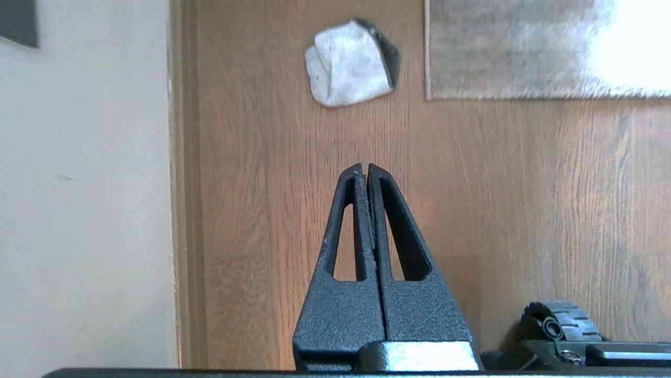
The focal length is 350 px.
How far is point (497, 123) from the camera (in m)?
0.597
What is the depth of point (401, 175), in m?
0.605
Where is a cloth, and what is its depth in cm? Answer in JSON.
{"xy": [348, 66], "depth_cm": 55.2}
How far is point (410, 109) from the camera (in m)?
0.599
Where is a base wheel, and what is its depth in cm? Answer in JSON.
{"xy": [561, 321], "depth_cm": 50.2}
